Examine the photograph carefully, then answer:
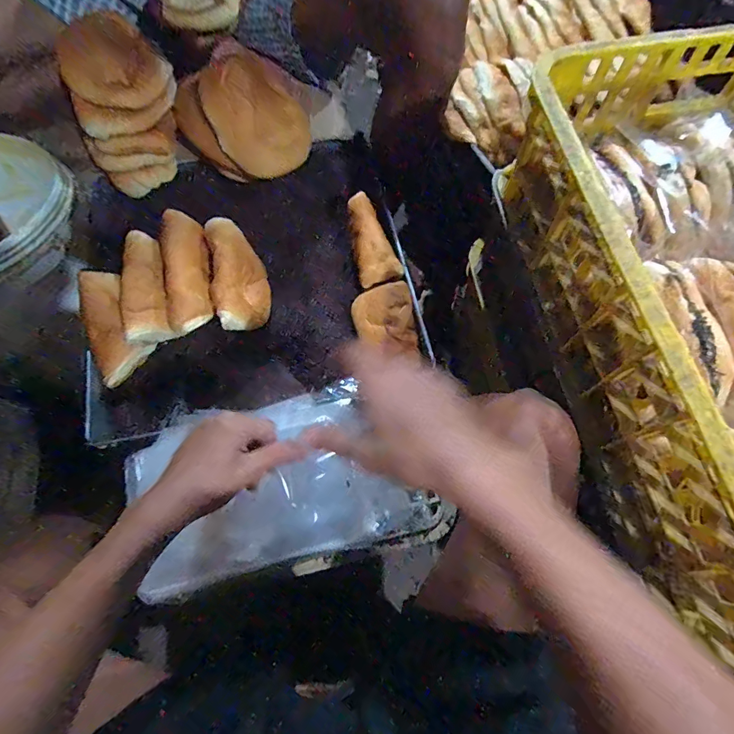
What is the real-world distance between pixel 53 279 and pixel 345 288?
38.9cm

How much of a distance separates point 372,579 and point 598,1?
952 millimetres

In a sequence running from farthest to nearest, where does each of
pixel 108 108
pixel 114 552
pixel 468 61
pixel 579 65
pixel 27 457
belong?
pixel 468 61 → pixel 108 108 → pixel 27 457 → pixel 579 65 → pixel 114 552

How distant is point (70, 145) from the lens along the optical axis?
51.3 cm

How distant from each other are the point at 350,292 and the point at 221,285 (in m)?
0.20

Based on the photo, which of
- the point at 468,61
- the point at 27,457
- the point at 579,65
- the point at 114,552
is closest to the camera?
the point at 114,552

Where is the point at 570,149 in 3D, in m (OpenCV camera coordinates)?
(0.162, -0.173, 0.328)

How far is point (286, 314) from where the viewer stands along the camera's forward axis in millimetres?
579

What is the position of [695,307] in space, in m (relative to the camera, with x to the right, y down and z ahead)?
(0.269, -0.048, 0.338)

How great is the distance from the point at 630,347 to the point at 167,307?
0.50 metres

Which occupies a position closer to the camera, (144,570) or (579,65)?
(144,570)

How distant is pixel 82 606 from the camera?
0.29 m

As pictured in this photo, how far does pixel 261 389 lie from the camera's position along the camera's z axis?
58.3 cm

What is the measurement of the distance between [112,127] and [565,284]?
0.61 m

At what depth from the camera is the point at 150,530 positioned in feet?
1.05

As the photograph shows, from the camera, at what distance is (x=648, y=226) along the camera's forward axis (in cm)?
39.3

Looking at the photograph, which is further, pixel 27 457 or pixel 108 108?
pixel 108 108

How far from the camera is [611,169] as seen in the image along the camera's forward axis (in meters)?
0.40

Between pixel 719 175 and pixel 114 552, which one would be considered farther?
pixel 719 175

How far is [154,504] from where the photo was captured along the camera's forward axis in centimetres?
32.4

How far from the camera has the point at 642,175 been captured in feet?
1.29

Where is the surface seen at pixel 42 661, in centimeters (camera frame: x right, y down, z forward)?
(-22.3, 20.2, 28.4)

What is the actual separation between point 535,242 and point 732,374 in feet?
0.67
